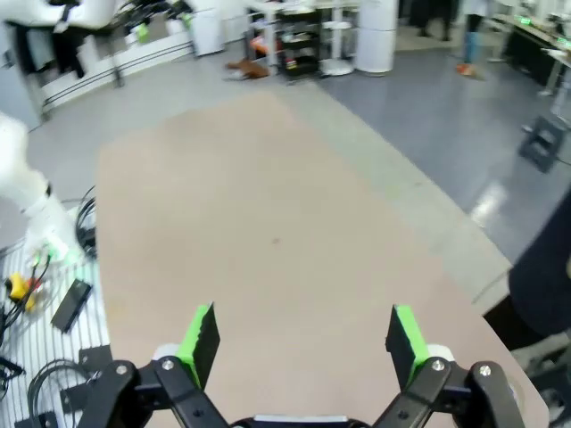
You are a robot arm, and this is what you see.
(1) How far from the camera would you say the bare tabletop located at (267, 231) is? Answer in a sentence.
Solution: The bare tabletop located at (267, 231) sits about 0.62 meters away.
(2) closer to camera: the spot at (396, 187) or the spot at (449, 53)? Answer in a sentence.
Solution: That's the spot at (396, 187).
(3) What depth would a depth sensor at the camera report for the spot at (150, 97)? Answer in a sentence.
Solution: The camera is 2.88 meters from the spot at (150, 97).
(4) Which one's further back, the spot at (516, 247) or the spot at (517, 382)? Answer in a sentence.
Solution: I think the spot at (516, 247).
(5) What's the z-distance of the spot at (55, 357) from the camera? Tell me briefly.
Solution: About 0.58 meters from the camera.
